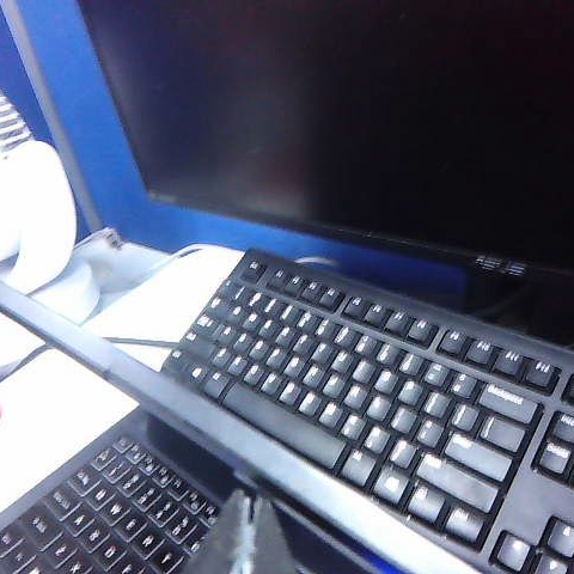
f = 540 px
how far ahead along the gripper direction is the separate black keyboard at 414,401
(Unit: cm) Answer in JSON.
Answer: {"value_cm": 21}
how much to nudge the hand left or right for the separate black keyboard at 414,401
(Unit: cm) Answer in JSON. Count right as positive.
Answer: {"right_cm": 8}
